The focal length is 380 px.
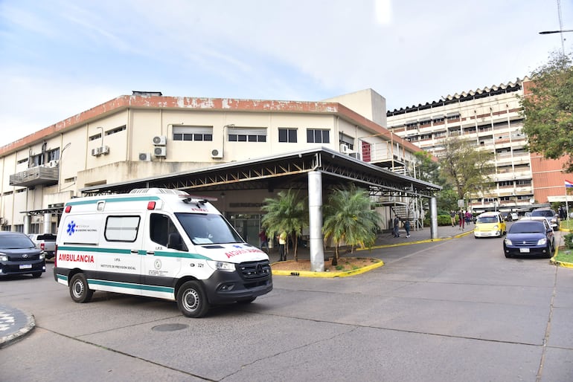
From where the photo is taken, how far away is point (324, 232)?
16.0 meters

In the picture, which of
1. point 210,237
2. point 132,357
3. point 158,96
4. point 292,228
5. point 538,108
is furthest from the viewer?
point 158,96

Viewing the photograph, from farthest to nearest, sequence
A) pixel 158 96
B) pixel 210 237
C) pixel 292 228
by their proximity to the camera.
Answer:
pixel 158 96
pixel 292 228
pixel 210 237

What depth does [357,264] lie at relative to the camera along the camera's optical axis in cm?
1642

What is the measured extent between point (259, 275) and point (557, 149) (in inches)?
705

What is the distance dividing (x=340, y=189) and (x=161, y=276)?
11598 mm

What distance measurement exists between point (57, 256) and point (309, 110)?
1984 cm

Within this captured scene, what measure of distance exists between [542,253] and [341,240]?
27.7 ft

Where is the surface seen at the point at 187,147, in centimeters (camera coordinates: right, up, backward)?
(-690, 302, -2617)

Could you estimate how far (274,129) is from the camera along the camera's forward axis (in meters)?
26.7

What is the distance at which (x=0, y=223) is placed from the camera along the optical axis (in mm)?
41969

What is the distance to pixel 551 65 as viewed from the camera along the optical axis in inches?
827

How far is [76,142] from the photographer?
3119 centimetres

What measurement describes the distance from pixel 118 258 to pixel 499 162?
3231 inches

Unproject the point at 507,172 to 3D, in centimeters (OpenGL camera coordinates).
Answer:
(4402, 364, -7519)

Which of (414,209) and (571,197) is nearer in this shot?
(414,209)

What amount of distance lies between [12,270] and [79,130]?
19.9 m

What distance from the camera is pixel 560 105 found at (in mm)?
18875

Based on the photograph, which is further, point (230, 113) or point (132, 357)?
point (230, 113)

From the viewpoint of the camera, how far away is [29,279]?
14781 millimetres

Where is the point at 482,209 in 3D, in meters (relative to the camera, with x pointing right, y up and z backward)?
(40.06, -3.73, -77.00)

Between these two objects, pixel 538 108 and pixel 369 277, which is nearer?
pixel 369 277

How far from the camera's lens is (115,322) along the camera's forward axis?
739 cm
